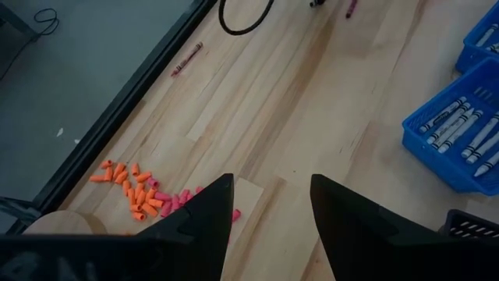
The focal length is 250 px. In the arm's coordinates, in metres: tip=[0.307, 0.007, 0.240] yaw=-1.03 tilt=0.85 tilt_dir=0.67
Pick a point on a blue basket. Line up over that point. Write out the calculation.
Blue basket: pixel (447, 164)
Where the gripper would land: (289, 247)
Error right in the picture ≈ 0.186 m
Error up in the picture ≈ 0.077 m
Picture right, in the arm's axes = (cos(yaw), sin(yaw)) = (cos(-1.03), sin(-1.03)) = (0.515, -0.857)
Picture up, in the arm's axes = (-sin(yaw), cos(yaw)) = (0.857, 0.515)
Move = error right × picture right + error up × picture up = 0.186 × (0.515, -0.857) + 0.077 × (0.857, 0.515) = (0.162, -0.120) m
Target = tip + move = (0.307, 0.007) + (0.162, -0.120) = (0.469, -0.113) m
Length of the move = √(0.162² + (-0.120)²) = 0.202 m
Lined up to begin with (within 0.02 m)? 0.202 ≥ 0.02, so no
